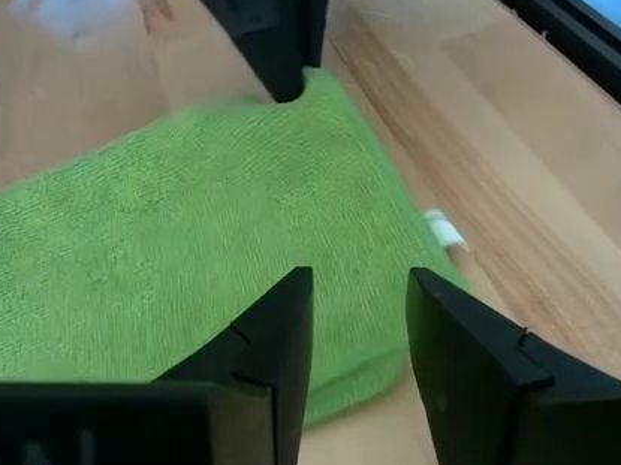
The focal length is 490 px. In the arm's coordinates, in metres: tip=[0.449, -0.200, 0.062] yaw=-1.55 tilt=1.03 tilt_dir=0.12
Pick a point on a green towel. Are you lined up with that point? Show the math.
Green towel: pixel (78, 278)
Where the gripper would land if lowered straight down: (382, 389)
Error right in the image ≈ -0.127 m
Error up in the image ≈ 0.054 m
Image right, in the arm's axes = (cos(yaw), sin(yaw)) = (cos(-1.55), sin(-1.55)) = (0.021, -1.000)
Image up, in the arm's axes = (-sin(yaw), cos(yaw)) = (1.000, 0.021)
Move = error right × image right + error up × image up = -0.127 × (0.021, -1.000) + 0.054 × (1.000, 0.021) = (0.051, 0.128) m
New position = tip + move = (0.449, -0.200) + (0.051, 0.128) = (0.500, -0.072) m
Length of the move = √(0.051² + 0.128²) = 0.138 m
Lined up (within 0.02 m)? 0.138 ≥ 0.02, so no
